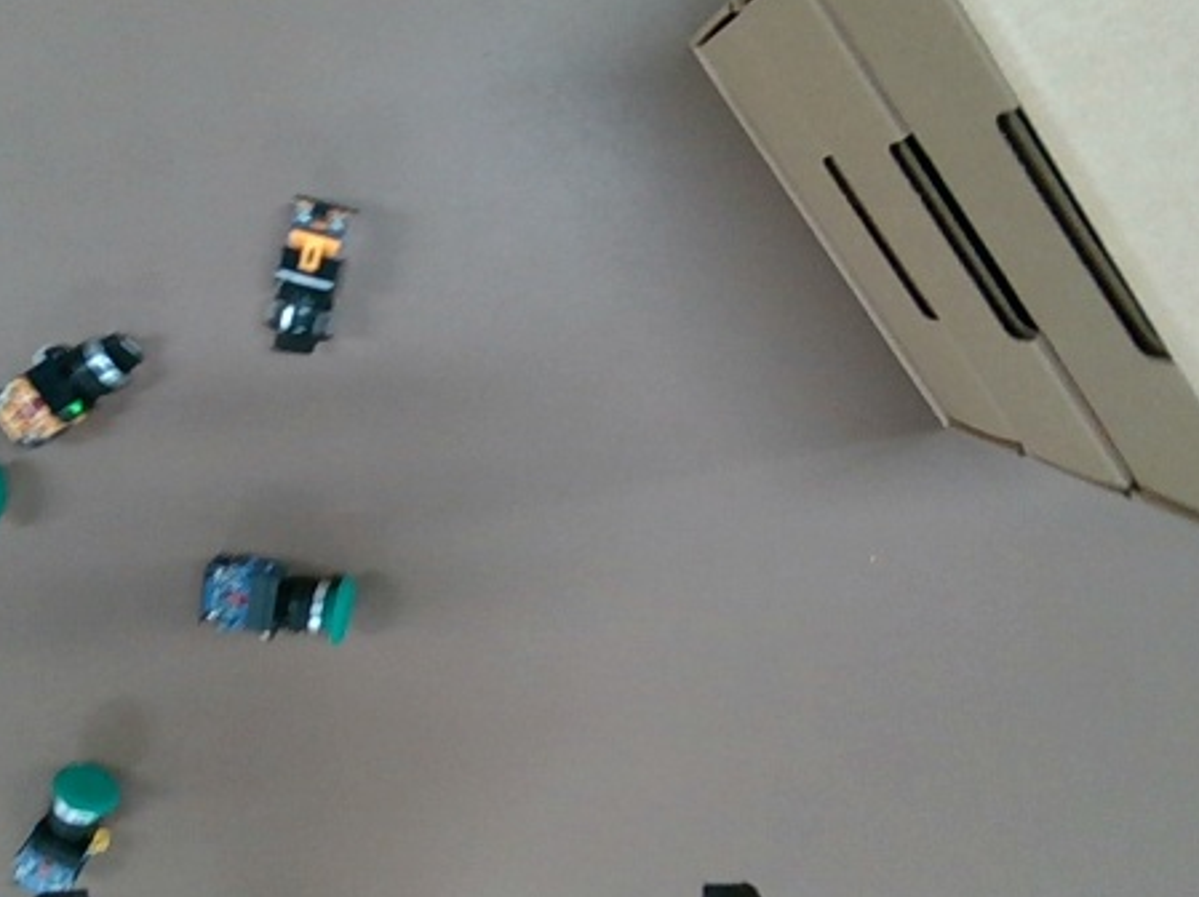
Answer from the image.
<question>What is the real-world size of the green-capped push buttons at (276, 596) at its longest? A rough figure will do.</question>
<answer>It's about 8cm long.</answer>
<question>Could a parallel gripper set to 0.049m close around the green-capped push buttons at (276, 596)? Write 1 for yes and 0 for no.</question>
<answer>1</answer>
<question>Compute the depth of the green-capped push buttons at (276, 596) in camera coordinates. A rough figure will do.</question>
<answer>It's roughly 55cm from the lens.</answer>
